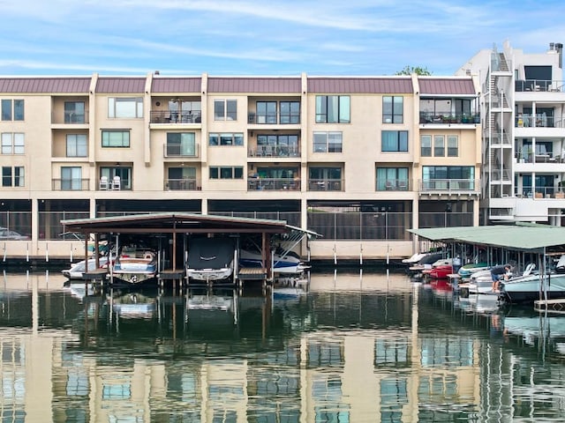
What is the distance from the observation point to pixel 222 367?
30875 millimetres

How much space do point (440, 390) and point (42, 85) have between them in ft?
196

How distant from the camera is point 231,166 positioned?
78.2 metres

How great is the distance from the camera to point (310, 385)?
28172 mm

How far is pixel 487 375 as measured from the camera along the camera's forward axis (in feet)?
97.7

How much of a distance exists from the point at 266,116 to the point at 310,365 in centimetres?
5001

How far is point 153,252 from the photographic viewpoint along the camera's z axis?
59.5 meters

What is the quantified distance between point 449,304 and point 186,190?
112 ft

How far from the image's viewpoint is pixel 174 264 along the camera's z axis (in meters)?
56.2

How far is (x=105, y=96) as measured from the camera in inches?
3081

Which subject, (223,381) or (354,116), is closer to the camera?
(223,381)

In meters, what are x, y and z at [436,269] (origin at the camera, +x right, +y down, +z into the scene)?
(11.34, 4.26, 66.56)

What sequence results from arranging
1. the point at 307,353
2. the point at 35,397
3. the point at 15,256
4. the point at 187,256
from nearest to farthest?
the point at 35,397
the point at 307,353
the point at 187,256
the point at 15,256

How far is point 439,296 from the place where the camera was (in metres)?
54.1

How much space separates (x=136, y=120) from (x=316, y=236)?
18.6m

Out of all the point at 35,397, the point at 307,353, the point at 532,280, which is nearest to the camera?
the point at 35,397

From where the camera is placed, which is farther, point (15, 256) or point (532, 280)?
point (15, 256)

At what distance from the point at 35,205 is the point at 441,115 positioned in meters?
36.1

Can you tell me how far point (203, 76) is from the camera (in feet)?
258

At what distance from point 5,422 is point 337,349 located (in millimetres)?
14175

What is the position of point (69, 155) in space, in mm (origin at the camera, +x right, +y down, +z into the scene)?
(-18705, -4918, 79312)

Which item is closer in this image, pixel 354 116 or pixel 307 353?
pixel 307 353

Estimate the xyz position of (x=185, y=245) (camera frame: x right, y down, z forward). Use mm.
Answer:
(-6229, 2190, 58250)
